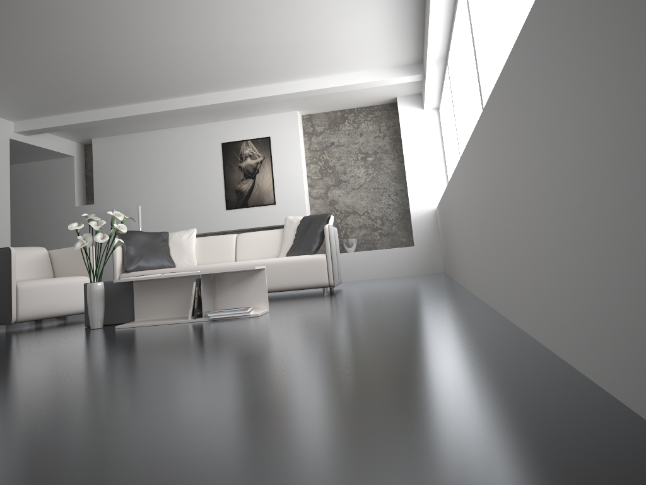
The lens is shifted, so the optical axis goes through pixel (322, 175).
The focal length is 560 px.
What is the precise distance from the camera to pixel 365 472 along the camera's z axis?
32.3 inches

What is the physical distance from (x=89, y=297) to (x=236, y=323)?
3.99 ft

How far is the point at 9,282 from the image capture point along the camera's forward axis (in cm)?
438

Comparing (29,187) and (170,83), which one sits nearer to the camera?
(170,83)

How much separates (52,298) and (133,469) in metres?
4.21

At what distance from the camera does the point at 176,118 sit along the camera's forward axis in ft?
26.0

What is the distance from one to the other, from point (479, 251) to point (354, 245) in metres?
4.75

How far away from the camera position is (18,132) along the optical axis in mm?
7334

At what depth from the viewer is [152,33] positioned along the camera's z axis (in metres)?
5.08

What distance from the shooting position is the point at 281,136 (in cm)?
811

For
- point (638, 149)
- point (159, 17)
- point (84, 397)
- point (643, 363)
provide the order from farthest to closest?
point (159, 17) → point (84, 397) → point (643, 363) → point (638, 149)

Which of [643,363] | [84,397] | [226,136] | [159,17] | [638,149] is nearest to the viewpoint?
[638,149]

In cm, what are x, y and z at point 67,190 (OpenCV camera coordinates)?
(-393, 22, 854)

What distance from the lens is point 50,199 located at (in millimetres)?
8574

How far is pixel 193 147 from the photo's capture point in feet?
27.2

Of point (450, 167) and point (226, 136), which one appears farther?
point (226, 136)

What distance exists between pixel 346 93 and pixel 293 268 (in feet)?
9.74

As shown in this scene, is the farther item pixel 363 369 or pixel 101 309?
pixel 101 309

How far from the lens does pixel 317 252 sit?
5824 millimetres

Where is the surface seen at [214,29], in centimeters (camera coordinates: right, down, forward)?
(-100, -135, 511)

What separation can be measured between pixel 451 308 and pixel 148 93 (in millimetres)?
4984

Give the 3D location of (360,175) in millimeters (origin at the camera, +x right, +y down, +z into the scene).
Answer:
(548, -8, 8114)

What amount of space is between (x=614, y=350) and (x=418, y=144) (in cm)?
680
